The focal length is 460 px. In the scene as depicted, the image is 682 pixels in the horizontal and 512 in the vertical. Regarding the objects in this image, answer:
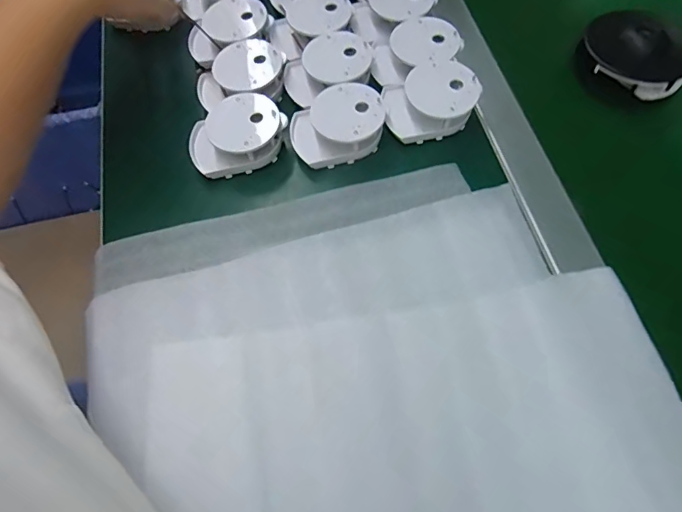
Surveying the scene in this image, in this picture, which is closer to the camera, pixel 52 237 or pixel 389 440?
pixel 389 440

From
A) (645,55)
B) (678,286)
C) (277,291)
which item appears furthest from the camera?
(678,286)

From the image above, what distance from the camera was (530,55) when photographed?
706 mm

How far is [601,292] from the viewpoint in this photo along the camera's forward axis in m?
0.338

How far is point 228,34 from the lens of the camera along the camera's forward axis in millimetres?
445

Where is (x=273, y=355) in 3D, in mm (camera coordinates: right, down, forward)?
(-49, 71, 329)

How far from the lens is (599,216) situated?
2.226 feet

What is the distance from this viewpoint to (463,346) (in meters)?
0.320

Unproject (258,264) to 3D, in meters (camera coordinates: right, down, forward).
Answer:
(-0.065, 0.007, 0.361)

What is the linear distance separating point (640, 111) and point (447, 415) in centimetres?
58.7

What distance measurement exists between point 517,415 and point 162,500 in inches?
9.15

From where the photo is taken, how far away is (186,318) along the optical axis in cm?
34.2

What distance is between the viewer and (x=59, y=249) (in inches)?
29.66

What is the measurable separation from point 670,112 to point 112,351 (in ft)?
2.423

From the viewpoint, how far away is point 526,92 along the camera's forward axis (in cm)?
72.3

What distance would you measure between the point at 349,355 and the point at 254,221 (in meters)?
0.141

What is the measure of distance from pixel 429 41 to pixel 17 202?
682 millimetres

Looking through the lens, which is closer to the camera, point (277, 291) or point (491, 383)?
point (491, 383)

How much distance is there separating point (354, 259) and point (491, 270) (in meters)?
0.104

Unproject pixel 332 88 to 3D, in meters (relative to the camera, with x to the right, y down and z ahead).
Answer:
(-0.008, -0.148, 0.405)

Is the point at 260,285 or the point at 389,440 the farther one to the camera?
the point at 260,285

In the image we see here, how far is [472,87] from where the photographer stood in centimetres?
39.8

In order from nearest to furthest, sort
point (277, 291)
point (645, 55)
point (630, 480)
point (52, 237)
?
point (630, 480) → point (277, 291) → point (645, 55) → point (52, 237)
